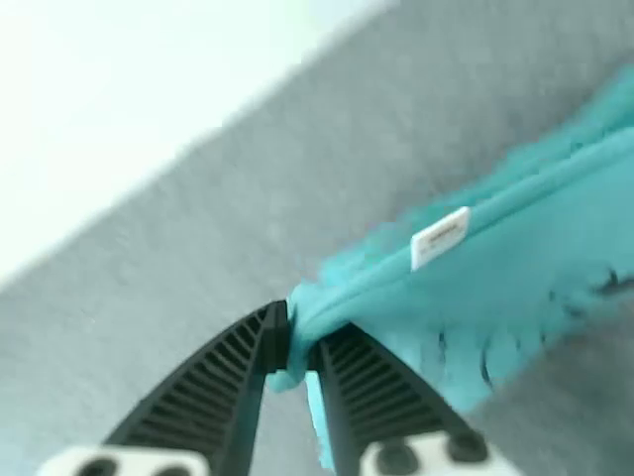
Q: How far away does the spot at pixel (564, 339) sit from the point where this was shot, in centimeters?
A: Roughly 30.3 cm.
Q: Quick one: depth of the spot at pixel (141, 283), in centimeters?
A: It's roughly 46.0 cm from the lens.
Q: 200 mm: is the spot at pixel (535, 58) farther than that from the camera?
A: yes
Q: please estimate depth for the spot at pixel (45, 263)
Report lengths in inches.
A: That's 20.7 in.
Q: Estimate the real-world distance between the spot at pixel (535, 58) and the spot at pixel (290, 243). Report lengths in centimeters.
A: 25.5 cm or so.
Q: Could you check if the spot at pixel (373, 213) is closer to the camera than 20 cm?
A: no
